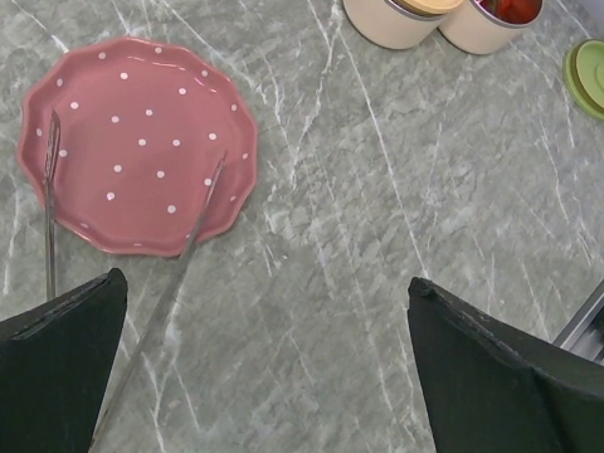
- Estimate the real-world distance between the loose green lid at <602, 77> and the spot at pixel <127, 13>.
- I get 591 millimeters.
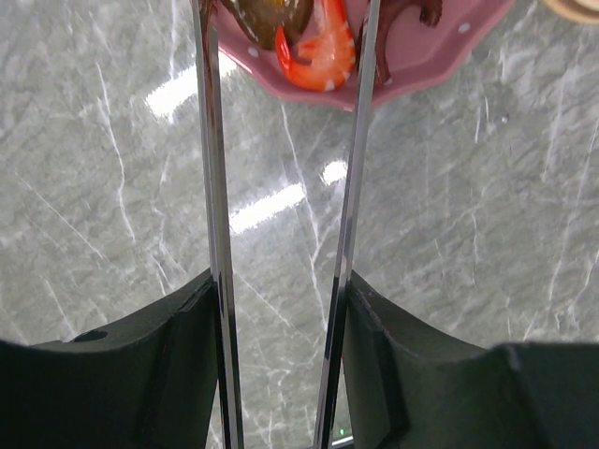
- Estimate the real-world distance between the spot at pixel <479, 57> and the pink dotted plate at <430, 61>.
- I get 39 millimeters.
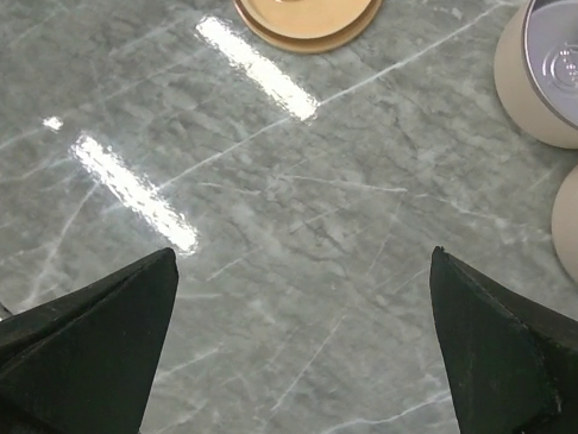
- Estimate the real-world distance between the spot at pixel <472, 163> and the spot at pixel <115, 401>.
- I get 290 millimeters.
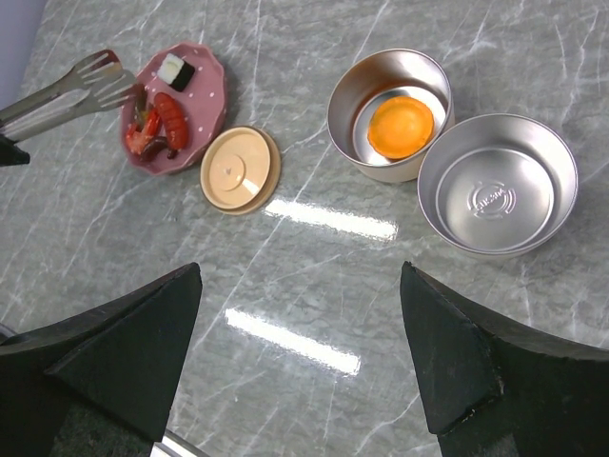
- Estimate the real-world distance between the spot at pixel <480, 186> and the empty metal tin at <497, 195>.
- I get 17 millimeters.
